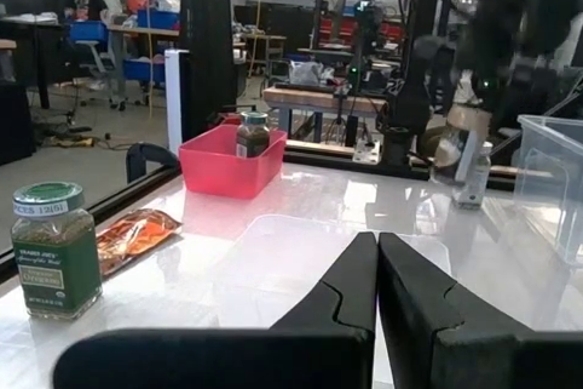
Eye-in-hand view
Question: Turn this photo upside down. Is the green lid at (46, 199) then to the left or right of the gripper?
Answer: right

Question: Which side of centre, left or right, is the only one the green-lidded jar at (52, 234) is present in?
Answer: left

